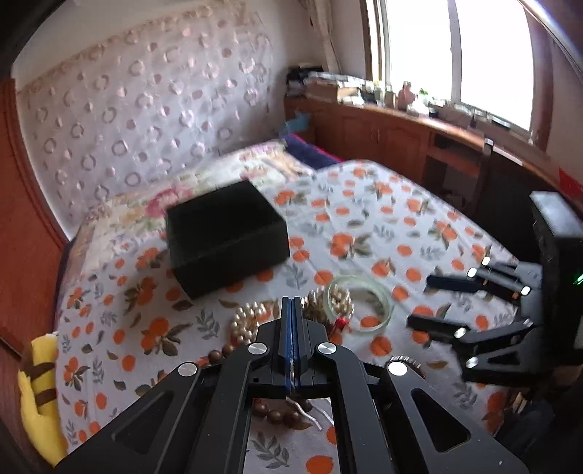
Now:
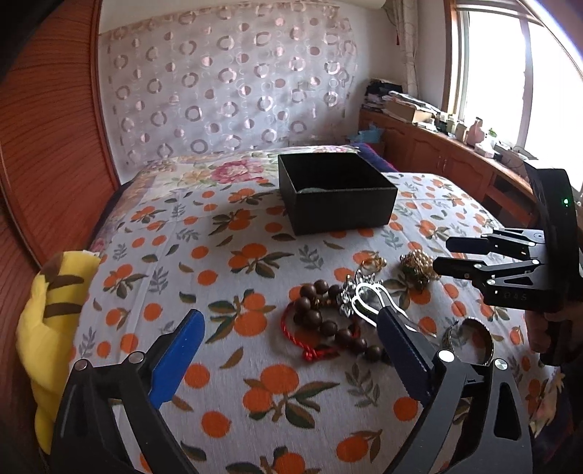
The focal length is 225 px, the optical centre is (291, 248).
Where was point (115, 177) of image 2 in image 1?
[58, 238]
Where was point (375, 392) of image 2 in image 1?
[284, 454]
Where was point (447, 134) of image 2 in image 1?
[376, 103]
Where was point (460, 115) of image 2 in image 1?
[386, 81]
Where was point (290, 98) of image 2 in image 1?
[211, 107]
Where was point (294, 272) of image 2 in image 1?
[193, 345]
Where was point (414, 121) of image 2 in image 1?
[339, 99]
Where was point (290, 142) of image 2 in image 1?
[220, 150]
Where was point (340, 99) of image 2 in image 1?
[260, 95]
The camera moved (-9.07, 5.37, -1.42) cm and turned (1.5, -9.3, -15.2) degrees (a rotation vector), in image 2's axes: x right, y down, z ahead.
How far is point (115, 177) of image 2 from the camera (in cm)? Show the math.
Match in image 1: (58, 238)
Lens distortion: too large to triangulate
Estimated depth ≈ 90.6 cm
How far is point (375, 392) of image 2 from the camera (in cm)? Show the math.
Match in image 1: (284, 454)
Lens distortion: too large to triangulate
Estimated depth ≈ 13.2 cm
